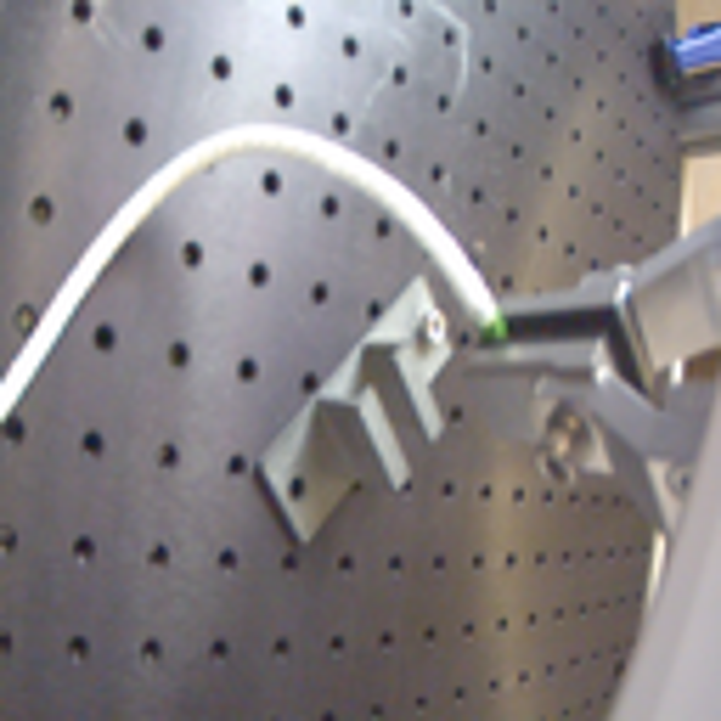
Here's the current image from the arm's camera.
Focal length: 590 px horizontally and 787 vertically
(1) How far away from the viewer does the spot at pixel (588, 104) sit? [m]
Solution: ~0.316 m
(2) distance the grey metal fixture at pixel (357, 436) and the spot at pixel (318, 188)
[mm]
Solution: ~69 mm
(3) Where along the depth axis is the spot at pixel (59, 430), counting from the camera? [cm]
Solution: ~16.1 cm
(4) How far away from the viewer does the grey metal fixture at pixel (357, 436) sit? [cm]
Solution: ~20.2 cm
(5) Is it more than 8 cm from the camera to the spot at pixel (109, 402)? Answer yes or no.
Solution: yes
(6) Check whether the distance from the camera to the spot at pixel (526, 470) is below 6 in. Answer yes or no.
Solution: no
